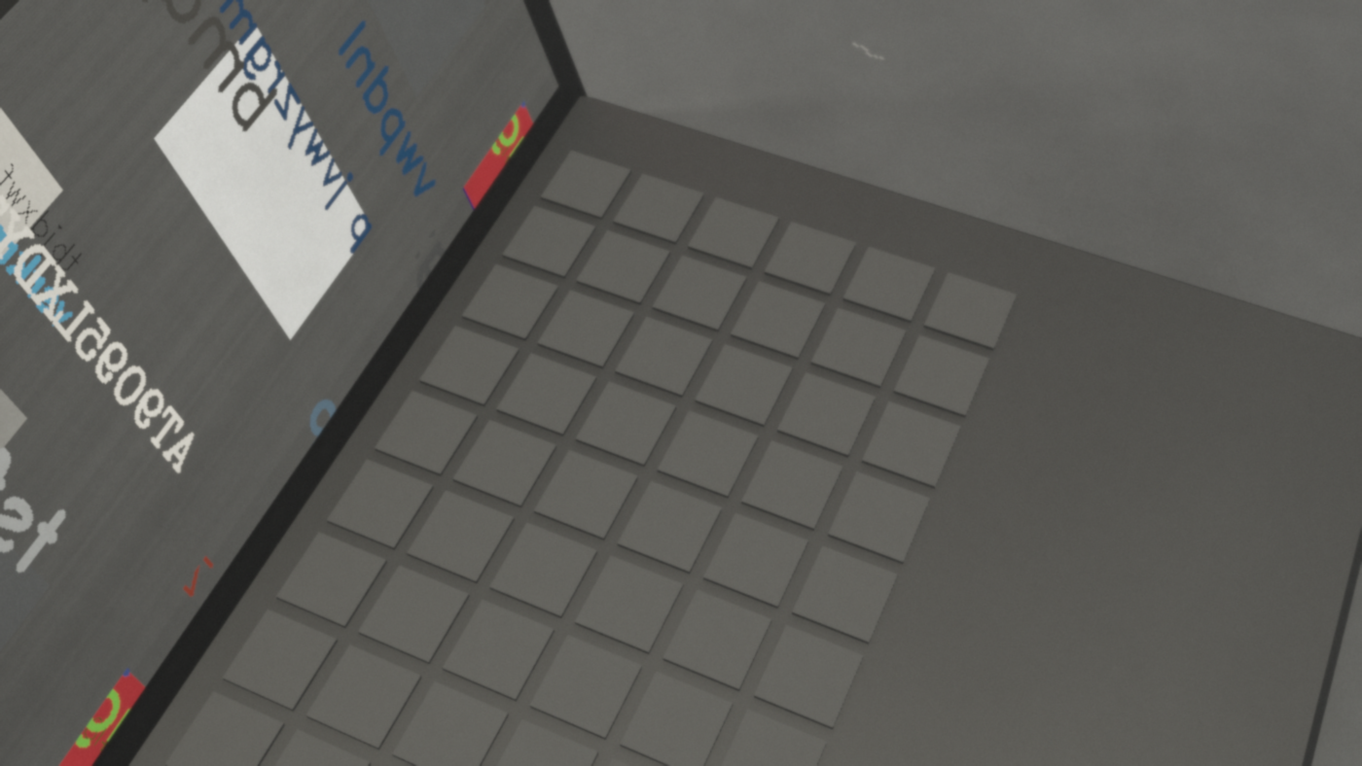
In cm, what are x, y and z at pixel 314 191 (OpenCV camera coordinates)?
(-7.2, -3.8, 31.3)

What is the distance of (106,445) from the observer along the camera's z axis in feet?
0.912

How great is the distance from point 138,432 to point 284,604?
5.0 centimetres

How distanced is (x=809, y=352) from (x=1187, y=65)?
0.463 feet

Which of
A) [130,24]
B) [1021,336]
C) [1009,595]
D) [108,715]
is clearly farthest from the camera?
[1021,336]

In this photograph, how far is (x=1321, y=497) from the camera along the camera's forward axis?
0.321 m

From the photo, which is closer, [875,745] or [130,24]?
[130,24]

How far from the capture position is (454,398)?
1.122 ft

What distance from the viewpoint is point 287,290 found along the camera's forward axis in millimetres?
311

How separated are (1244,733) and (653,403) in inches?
5.25

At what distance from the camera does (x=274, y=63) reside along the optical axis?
298 mm

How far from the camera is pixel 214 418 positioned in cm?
30.0

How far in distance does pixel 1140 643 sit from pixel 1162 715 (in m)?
0.015

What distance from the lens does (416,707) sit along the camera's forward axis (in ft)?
0.990

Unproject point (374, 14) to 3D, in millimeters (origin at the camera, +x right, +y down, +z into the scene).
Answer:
(-62, -74, 320)

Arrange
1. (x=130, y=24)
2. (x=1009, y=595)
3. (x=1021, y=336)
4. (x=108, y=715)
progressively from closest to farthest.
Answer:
(x=130, y=24) < (x=108, y=715) < (x=1009, y=595) < (x=1021, y=336)

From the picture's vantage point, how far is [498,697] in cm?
30.2

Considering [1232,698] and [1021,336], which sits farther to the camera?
[1021,336]

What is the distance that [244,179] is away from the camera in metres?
0.296

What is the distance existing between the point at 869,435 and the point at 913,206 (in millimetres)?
64

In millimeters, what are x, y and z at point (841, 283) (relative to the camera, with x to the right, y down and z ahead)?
(36, -22, 356)

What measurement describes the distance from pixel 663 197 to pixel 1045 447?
10.6 centimetres
